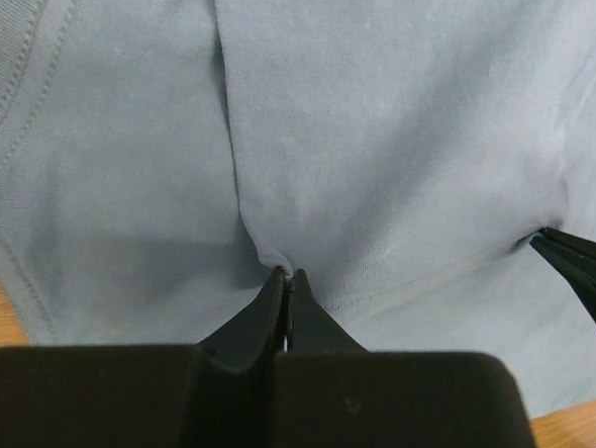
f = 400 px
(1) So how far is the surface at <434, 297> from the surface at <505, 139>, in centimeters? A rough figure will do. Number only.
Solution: 9
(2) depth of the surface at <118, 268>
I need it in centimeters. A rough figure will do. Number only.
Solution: 15
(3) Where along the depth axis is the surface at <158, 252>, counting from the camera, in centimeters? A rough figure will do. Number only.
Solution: 15
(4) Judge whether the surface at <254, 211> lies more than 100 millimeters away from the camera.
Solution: yes
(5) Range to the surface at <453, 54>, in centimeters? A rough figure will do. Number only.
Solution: 17
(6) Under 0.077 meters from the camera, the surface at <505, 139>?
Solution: no
